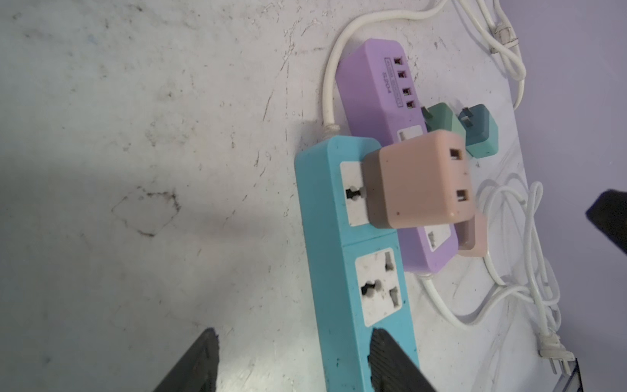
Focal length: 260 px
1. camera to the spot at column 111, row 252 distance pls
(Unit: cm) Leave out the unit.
9.9
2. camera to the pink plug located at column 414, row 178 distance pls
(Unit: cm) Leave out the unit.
12.6
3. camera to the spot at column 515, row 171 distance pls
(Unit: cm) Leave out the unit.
42.7
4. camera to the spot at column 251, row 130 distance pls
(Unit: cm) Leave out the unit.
14.6
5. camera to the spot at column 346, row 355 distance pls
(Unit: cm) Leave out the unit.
13.8
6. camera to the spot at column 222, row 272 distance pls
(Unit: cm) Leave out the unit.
12.5
